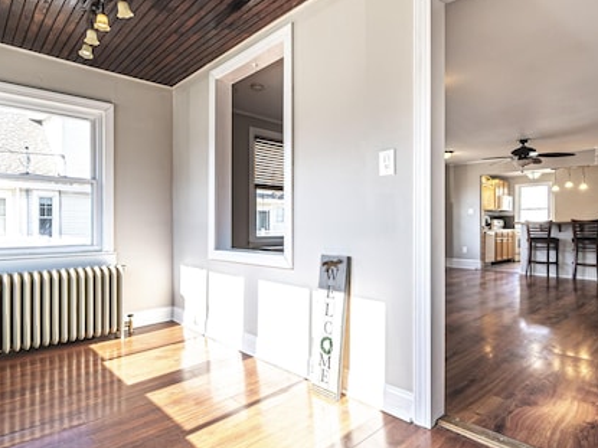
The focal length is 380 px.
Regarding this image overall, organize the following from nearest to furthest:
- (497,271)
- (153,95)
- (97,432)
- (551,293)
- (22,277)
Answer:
(97,432)
(22,277)
(153,95)
(551,293)
(497,271)

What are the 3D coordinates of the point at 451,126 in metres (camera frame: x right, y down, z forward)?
(2.30, -1.50, 6.12)

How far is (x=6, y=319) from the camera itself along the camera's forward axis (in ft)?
9.38

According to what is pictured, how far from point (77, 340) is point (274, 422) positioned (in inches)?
89.4

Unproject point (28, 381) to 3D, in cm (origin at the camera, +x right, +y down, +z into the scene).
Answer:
(-190, 110, 253)

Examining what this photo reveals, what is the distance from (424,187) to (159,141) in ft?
10.1

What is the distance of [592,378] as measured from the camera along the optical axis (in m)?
2.80

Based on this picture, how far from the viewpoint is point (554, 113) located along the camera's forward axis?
18.1 feet

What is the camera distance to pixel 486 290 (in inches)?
253

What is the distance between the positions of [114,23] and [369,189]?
2.31 m

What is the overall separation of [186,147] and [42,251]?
5.55ft

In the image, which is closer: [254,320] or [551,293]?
[254,320]

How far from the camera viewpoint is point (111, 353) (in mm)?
3121

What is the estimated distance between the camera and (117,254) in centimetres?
380

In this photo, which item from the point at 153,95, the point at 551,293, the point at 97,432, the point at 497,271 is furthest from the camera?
the point at 497,271

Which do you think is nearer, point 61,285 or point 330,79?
point 330,79

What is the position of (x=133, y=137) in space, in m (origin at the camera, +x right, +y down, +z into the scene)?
(-1.75, -0.90, 3.92)

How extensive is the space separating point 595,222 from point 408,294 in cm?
717

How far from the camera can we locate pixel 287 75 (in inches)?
113

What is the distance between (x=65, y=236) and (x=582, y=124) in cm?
720

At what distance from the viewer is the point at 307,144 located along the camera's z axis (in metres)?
2.74

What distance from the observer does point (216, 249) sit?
3.60 metres

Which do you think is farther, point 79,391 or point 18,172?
point 18,172
